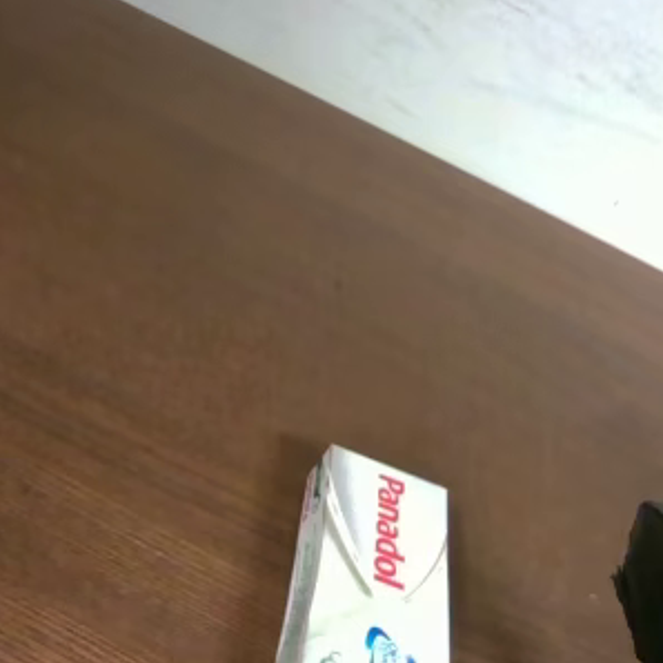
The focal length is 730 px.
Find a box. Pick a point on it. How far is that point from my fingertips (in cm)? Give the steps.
Where the fingertips would meet: pixel (275, 546), depth ~ 9.5 cm
Box: pixel (365, 608), depth ~ 23.3 cm
Forward = object depth - fingertip depth = 23.3 - 9.5 = 13.8 cm
Right of the fingertips ~ 2.8 cm
Down from the fingertips ~ 6.9 cm
Distance = sqrt(forward**2 + right**2 + down**2) = sqrt(13.8**2 + 2.8**2 + 6.9**2) = 15.7 cm
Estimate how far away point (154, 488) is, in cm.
27.2
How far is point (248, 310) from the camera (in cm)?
37.0
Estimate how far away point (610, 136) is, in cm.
55.7
